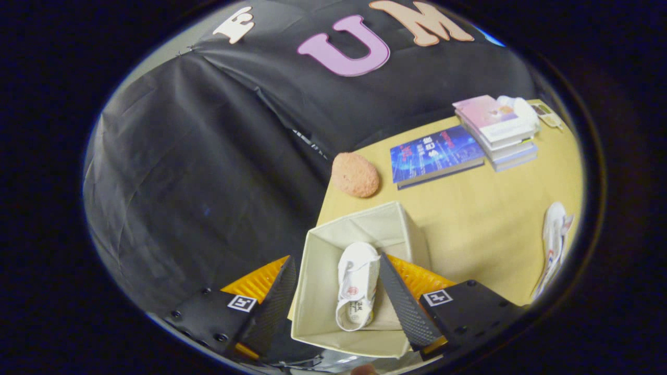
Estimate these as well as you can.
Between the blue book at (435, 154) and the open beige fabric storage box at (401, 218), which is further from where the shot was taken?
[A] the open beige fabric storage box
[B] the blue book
[B]

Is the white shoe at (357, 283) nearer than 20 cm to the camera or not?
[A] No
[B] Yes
[A]

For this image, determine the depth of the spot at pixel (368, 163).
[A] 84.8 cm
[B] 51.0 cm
[B]

